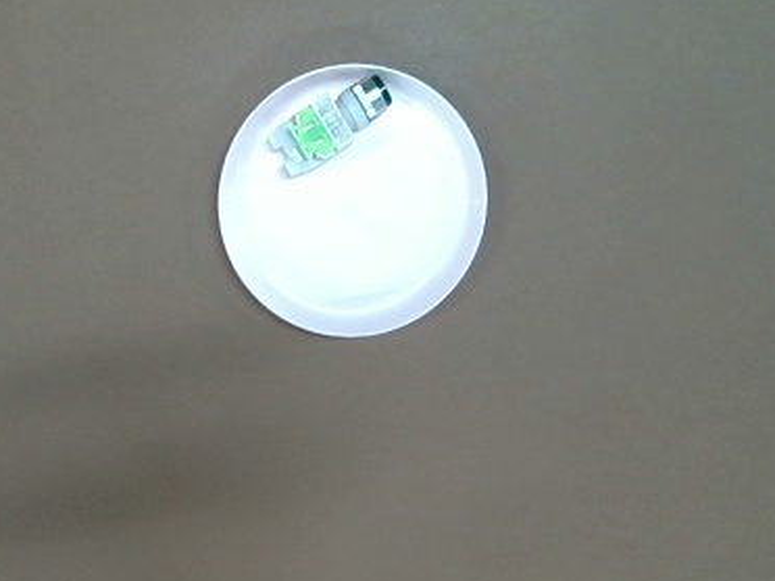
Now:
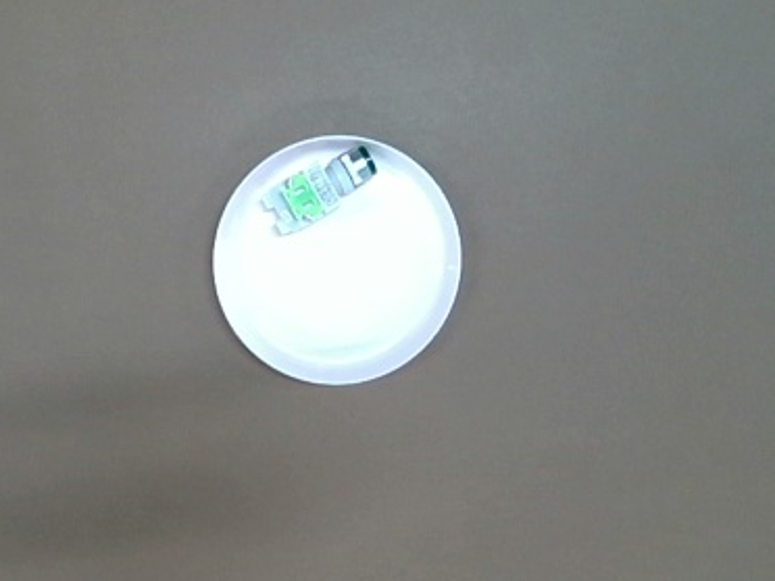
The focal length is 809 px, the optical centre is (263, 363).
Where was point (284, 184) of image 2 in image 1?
[292, 120]
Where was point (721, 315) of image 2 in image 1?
[771, 245]
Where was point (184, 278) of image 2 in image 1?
[187, 228]
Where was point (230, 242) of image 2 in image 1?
[235, 187]
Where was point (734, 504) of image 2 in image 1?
out of view
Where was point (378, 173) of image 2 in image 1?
[393, 104]
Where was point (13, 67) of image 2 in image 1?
out of view
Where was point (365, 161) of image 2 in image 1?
[379, 91]
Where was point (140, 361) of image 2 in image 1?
[145, 320]
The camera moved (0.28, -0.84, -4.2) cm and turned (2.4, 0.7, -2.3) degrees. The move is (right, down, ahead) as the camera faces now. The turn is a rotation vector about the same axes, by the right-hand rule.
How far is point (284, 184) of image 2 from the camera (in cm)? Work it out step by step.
Match in image 1: (292, 120)
Lens distortion: small
With the camera's turn undone = (292, 120) rotated by (-2.4, -0.7, 2.3) degrees = (291, 158)
Shift in y = 158 - 184 = -26 px
Pixels from centre = 158 - 363 = -205 px
Depth = (focal length × move down - pixels from centre × move ahead) / shift = (809 × (-0.84) - (-205) × (-4.2)) / (-26) = (-679.56 - 861) / (-26) = -1540.56 / (-26) = 59.3 cm
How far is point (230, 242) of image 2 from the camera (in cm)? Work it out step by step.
Match in image 1: (235, 187)
Lens distortion: small
With the camera's turn undone = (235, 187) rotated by (-2.4, -0.7, 2.3) degrees = (232, 221)
Shift in y = 221 - 242 = -21 px
Pixels from centre = 221 - 363 = -142 px
Depth = (focal length × move down - pixels from centre × move ahead) / shift = (809 × (-0.84) - (-142) × (-4.2)) / (-21) = (-679.56 - 596.4) / (-21) = -1275.96 / (-21) = 60.8 cm
